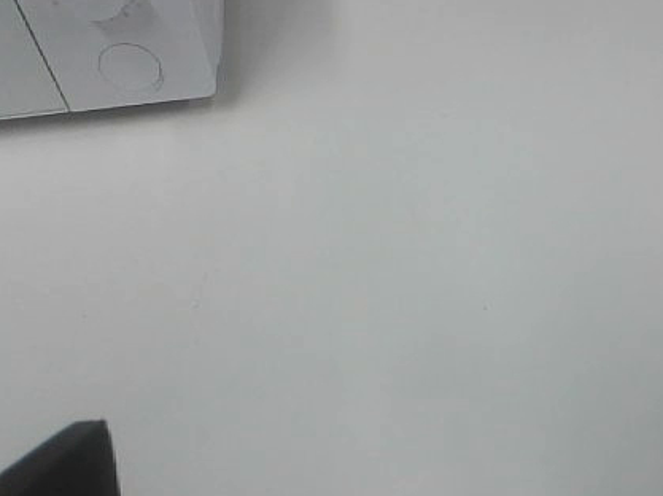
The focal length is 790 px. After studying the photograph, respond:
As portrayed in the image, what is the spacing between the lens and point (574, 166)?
47.0cm

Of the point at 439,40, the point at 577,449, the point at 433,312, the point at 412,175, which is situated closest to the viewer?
the point at 577,449

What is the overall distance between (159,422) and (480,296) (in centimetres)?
17.4

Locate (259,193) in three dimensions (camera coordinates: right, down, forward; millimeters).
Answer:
(-43, -33, 481)

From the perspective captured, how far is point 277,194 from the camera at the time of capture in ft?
1.571

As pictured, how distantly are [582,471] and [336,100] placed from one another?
11.20 inches

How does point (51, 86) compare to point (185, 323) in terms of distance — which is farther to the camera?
point (51, 86)

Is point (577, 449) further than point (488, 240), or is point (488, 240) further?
point (488, 240)

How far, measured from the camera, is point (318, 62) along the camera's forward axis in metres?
0.551

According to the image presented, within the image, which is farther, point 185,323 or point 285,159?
point 285,159

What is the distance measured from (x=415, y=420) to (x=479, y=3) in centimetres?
33.3

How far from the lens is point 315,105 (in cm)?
52.4

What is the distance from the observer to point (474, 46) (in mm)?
547

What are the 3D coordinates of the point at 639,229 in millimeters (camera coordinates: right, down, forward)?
(173, -10, 435)

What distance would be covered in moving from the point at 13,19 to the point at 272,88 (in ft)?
0.519

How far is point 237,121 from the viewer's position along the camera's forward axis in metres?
0.521

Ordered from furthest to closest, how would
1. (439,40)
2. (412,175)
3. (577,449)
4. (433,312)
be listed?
(439,40) → (412,175) → (433,312) → (577,449)

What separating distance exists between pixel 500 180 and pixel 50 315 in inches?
10.36

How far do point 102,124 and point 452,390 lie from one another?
0.293 meters

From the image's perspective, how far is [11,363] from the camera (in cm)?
42.3

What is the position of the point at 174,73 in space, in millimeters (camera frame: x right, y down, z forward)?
(-95, -106, 495)

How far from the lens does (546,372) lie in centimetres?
38.6

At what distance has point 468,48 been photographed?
21.51 inches
